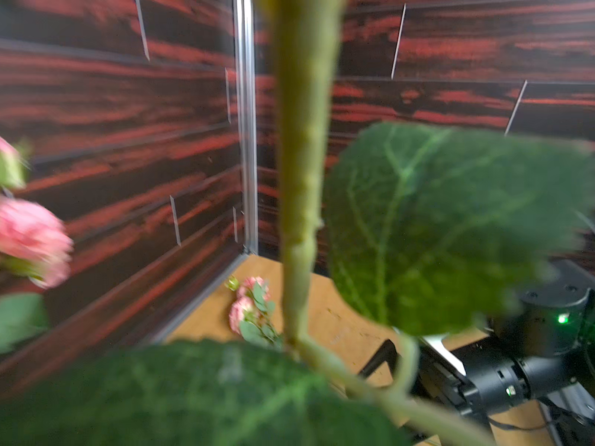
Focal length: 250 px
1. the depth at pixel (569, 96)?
45.8 centimeters
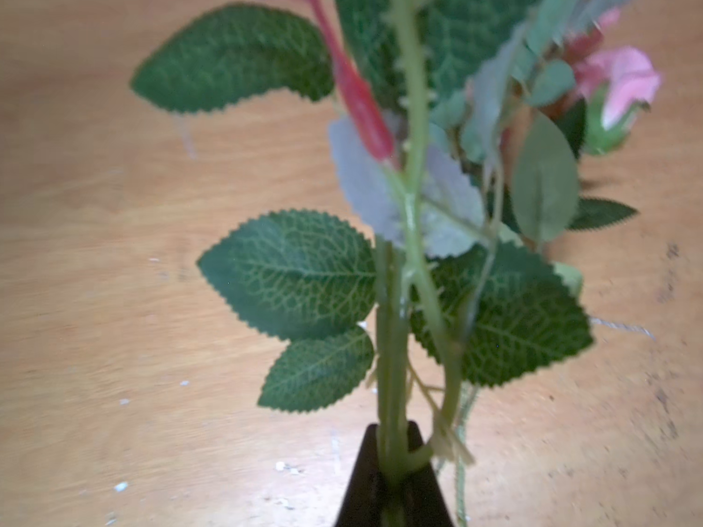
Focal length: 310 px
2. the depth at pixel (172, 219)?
25.9 centimeters
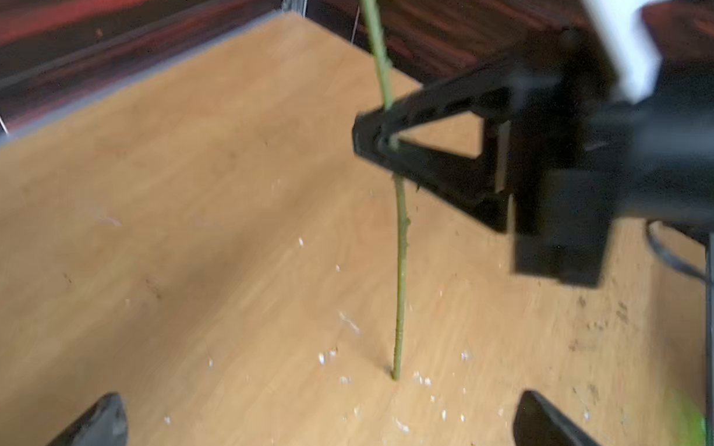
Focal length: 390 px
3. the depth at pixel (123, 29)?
45.1 centimeters
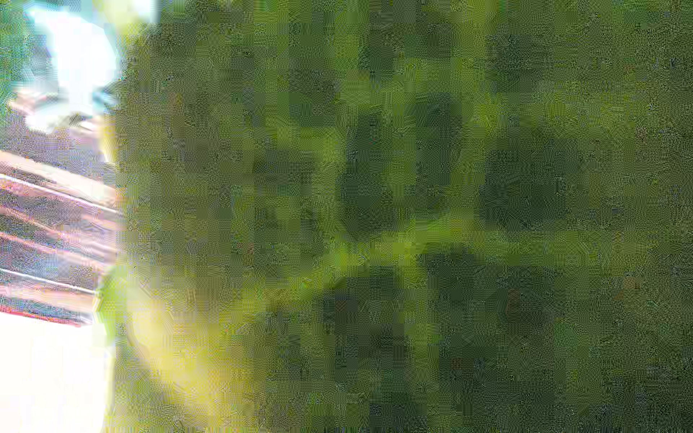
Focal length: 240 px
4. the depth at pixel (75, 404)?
24.1 centimeters
